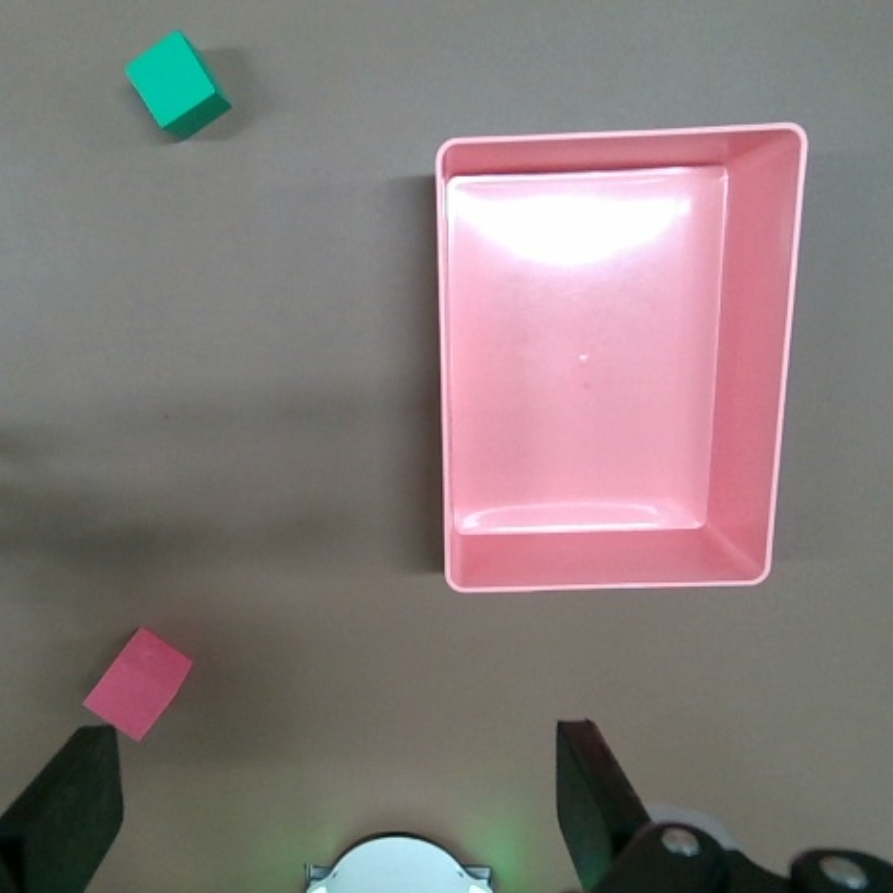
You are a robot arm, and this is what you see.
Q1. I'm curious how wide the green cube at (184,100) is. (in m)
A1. 0.051 meters

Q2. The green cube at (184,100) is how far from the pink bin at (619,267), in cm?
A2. 35.3 centimeters

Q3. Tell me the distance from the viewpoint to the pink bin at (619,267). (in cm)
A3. 59.3 centimeters

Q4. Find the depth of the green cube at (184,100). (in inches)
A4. 20.8 inches

